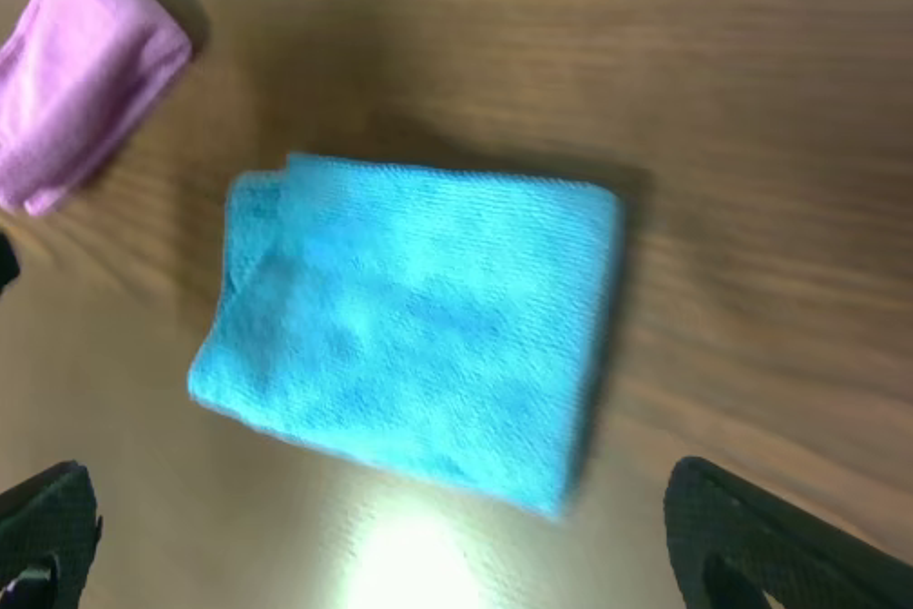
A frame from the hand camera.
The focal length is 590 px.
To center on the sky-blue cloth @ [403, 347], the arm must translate right.
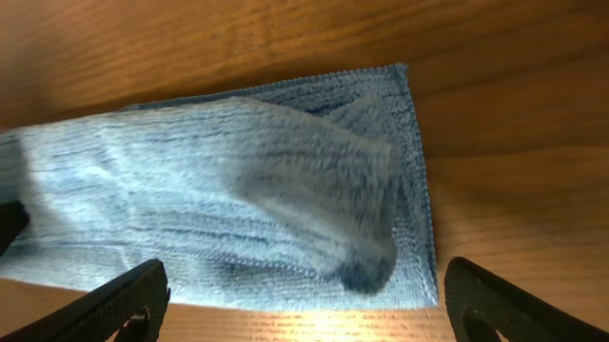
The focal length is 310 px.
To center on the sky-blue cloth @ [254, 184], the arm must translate left.
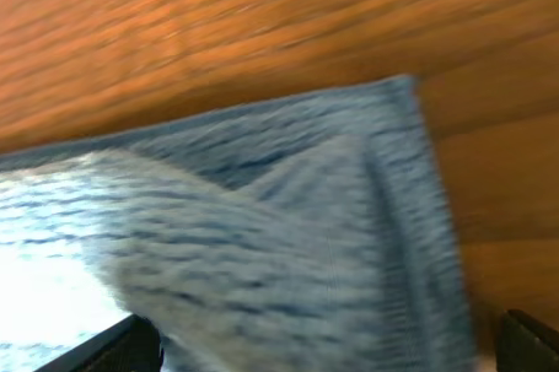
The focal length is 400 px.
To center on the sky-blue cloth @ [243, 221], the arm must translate left.
